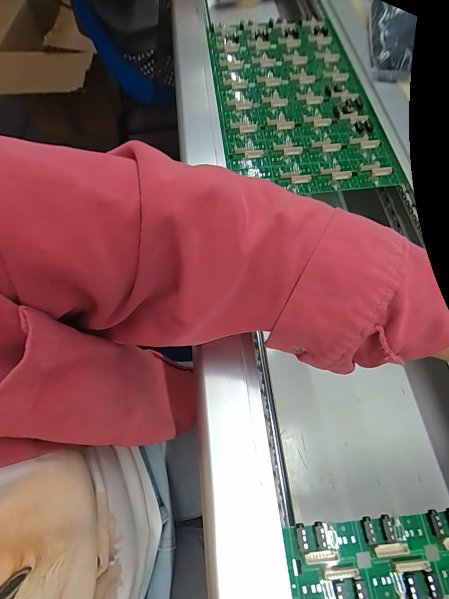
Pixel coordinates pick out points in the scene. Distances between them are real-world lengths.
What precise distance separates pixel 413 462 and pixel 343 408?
0.08 m

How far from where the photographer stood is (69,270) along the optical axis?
139 mm

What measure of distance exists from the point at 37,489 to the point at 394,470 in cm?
30.9

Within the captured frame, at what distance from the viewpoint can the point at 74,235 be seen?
5.35 inches

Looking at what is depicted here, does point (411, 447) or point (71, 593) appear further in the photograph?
point (411, 447)

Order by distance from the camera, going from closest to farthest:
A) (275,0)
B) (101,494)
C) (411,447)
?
(101,494) < (411,447) < (275,0)

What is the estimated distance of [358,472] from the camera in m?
0.32

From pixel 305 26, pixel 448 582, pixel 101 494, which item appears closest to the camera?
pixel 448 582

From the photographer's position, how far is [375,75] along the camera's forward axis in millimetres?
409

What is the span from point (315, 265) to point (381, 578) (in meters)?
0.20

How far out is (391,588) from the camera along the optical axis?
0.646ft

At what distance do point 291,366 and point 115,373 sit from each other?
19.6 cm

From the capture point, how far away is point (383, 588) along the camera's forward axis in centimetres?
19.7

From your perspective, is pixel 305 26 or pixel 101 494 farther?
pixel 305 26

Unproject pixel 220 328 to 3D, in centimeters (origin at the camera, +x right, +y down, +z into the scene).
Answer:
(-0.3, 1.7, 19.3)

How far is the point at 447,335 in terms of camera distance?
173mm

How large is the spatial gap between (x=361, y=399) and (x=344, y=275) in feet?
0.76

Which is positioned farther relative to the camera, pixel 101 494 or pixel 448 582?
pixel 101 494

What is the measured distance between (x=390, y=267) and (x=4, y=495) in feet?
0.73

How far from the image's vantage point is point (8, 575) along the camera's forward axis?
14.4 centimetres

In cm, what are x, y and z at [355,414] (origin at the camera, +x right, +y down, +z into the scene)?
(13.6, 12.0, 34.2)

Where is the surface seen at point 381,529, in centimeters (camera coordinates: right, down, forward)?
(10.0, 14.6, 20.8)

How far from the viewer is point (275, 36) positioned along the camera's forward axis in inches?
18.75
